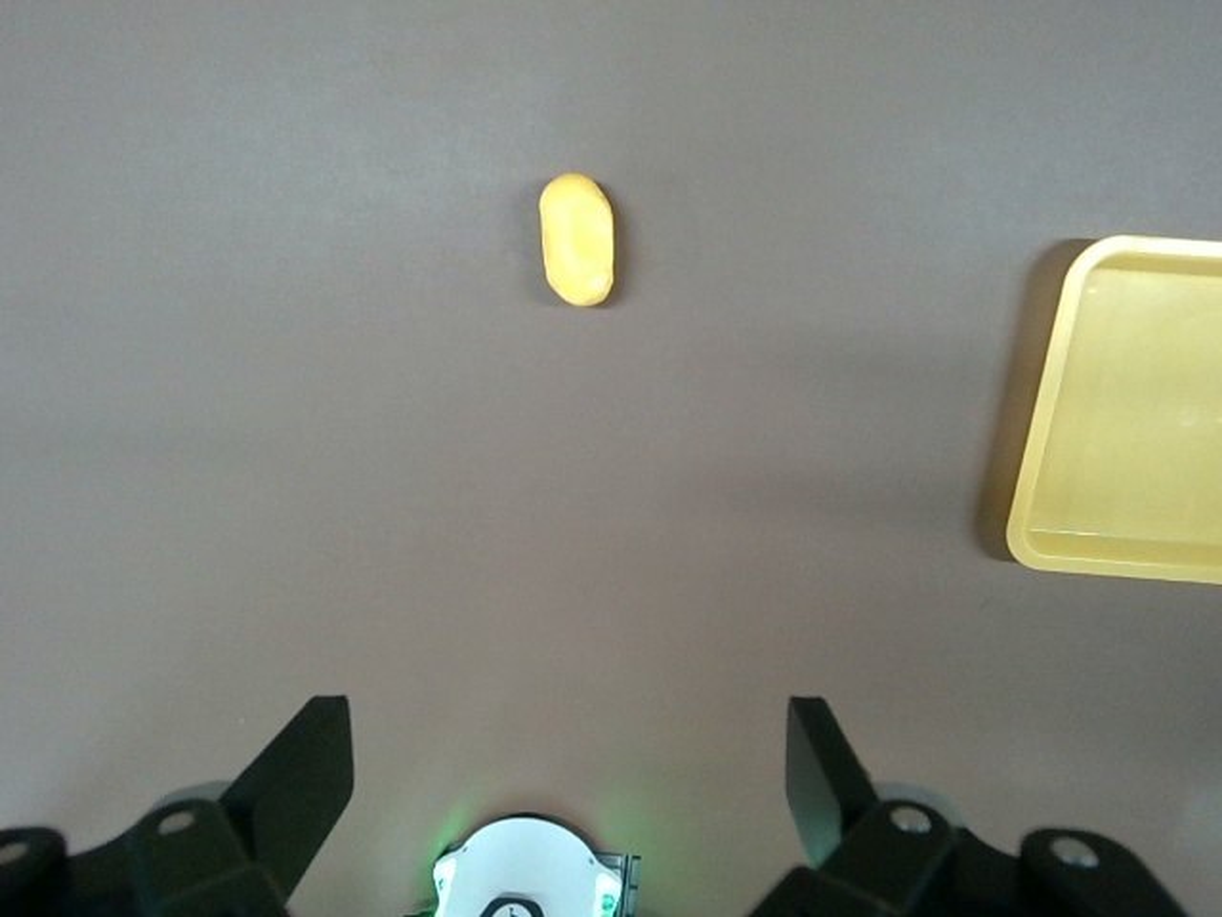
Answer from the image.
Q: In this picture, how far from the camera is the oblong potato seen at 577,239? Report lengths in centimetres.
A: 52.3
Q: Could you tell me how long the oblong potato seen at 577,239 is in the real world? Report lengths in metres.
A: 0.093
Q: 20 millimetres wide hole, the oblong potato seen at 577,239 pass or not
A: No.
